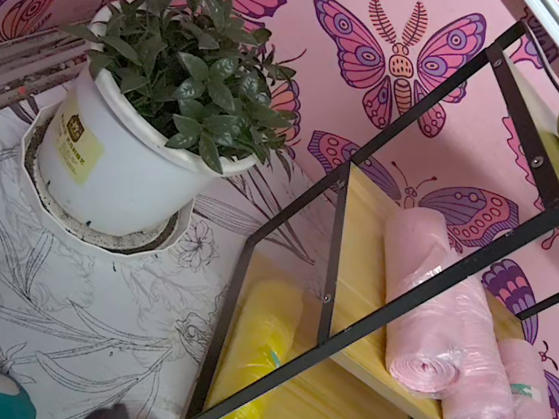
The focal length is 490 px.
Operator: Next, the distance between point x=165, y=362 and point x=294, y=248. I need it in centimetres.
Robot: 23.6 cm
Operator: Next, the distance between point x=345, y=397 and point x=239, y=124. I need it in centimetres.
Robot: 32.5 cm
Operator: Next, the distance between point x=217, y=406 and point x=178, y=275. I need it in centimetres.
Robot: 15.2 cm
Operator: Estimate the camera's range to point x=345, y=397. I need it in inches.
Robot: 21.9 in
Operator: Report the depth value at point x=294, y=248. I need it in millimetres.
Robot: 644 mm
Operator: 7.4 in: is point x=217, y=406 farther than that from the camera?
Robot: yep
